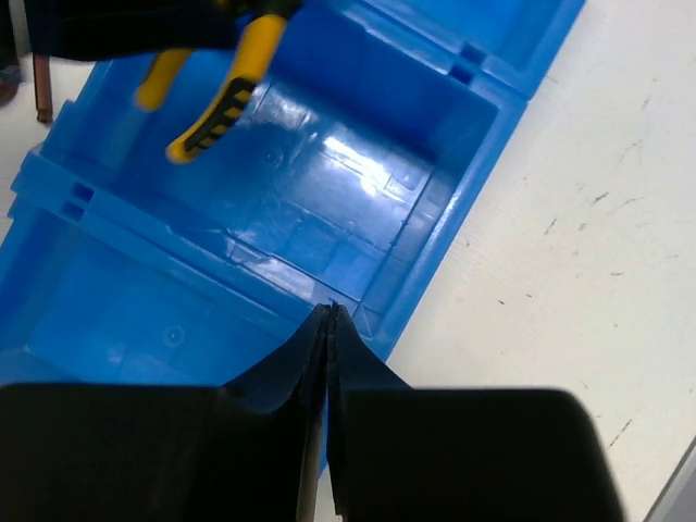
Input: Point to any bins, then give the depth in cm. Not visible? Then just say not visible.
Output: 326,163, 31 cm
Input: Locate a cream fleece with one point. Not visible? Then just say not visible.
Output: not visible
